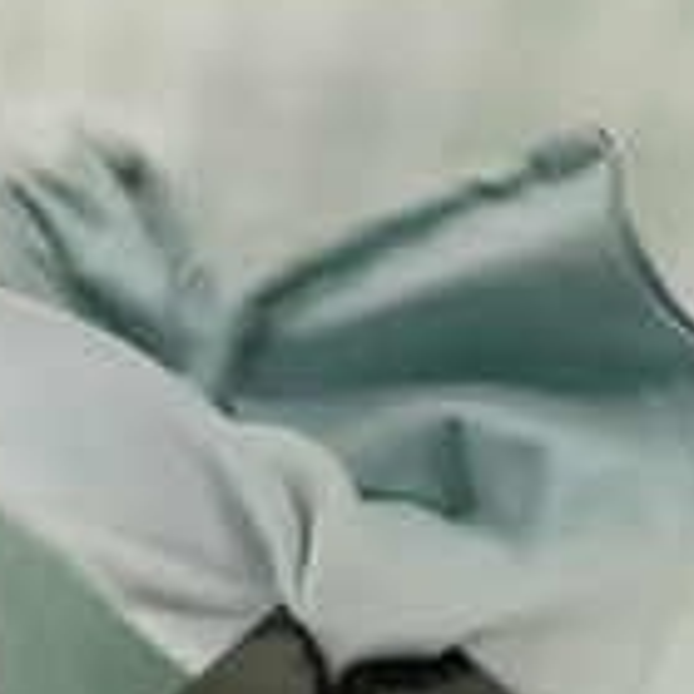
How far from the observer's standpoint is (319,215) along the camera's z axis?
0.584 m

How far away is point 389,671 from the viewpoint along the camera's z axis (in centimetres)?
15.2

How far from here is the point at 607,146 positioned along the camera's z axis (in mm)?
526

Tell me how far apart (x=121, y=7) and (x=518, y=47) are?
0.795 ft

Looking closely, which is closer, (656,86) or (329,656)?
(329,656)

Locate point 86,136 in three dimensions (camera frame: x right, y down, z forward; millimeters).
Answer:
(-148, -120, 647)

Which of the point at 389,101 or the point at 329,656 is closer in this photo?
the point at 329,656

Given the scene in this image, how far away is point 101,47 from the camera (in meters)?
0.664

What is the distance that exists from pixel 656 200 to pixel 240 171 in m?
0.222

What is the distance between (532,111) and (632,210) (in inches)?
2.80

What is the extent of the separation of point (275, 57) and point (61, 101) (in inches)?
5.40

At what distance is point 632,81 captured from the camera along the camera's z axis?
0.528m

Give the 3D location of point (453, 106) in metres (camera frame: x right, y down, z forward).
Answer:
(0.053, -0.119, 0.567)

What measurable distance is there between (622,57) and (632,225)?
8.0cm

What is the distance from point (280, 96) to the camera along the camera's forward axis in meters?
0.608

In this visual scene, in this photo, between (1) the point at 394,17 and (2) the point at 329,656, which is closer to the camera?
(2) the point at 329,656

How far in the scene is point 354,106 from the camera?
58.9 centimetres

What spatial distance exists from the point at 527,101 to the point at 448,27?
5.9 centimetres

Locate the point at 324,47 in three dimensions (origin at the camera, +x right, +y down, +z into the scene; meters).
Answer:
(-0.012, -0.156, 0.598)

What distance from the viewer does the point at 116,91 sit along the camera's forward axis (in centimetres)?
65.6

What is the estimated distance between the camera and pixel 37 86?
0.673m
